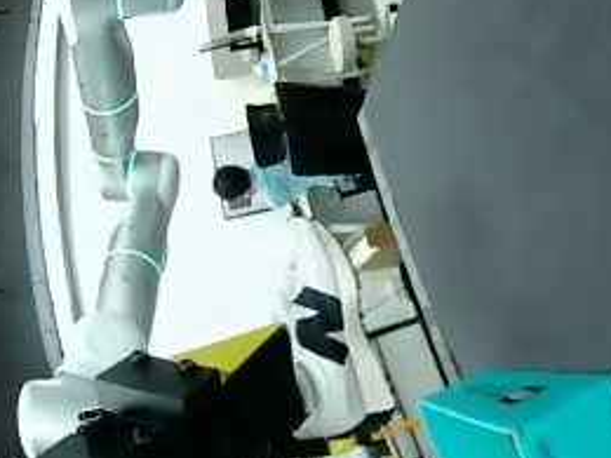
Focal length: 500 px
<question>How far do you reckon the surface at <210, 146> is from the surface at <271, 196>?
(A) 198 cm
(B) 126 cm</question>
<answer>B</answer>
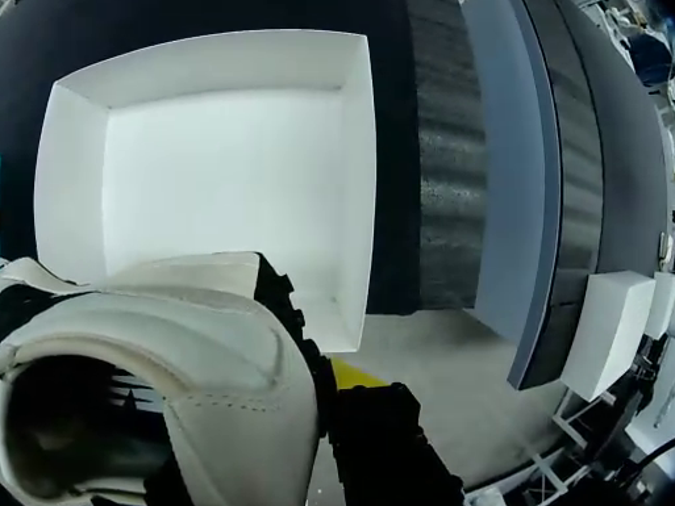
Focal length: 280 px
<question>How far do you reckon the surface at <441, 317> is from the surface at <475, 454>?
(A) 59 cm
(B) 38 cm
(C) 91 cm
(D) 141 cm</question>
<answer>D</answer>
